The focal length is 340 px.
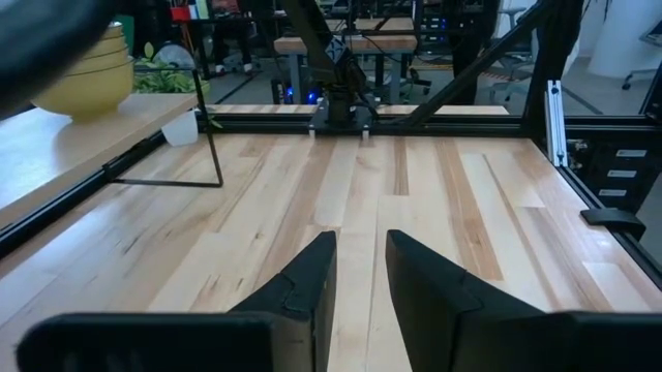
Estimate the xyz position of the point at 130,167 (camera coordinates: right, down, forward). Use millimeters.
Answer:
(-380, -41, 626)

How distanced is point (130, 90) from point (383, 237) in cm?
36.6

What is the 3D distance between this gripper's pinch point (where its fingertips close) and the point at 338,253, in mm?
297

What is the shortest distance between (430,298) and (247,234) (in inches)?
15.50

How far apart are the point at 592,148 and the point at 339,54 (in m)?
0.511

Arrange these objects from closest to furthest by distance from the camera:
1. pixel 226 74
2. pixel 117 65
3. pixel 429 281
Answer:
1. pixel 429 281
2. pixel 117 65
3. pixel 226 74

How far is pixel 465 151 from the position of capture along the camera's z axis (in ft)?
2.030

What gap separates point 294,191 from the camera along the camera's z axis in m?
0.527

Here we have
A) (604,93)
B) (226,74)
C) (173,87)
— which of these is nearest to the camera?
(173,87)

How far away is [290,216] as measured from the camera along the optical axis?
47.0 centimetres

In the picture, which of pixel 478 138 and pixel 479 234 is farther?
pixel 478 138

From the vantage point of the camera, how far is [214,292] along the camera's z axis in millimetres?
357

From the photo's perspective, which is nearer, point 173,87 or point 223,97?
point 173,87

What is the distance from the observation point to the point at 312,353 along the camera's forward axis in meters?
0.060

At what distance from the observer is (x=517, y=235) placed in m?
0.413

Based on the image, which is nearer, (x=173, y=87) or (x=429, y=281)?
(x=429, y=281)

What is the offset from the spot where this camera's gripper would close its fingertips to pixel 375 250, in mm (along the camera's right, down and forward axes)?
(41, 54, 293)

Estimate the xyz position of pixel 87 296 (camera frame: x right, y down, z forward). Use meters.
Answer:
(-0.268, 0.116, 0.361)

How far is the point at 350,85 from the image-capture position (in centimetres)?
65.0

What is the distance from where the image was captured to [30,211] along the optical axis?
10.33 inches

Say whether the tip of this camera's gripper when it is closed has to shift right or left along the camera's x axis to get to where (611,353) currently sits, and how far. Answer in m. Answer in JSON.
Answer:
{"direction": "right", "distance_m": 0.021}

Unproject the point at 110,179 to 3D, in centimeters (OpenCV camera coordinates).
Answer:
(-39.0, -1.8, 58.1)

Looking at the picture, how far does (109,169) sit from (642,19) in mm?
4464

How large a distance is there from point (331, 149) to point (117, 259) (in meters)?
0.396

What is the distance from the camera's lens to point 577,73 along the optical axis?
150.00 inches

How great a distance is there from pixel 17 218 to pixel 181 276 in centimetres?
16.3

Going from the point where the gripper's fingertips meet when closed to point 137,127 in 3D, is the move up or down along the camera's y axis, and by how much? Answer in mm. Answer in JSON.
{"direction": "up", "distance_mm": 87}
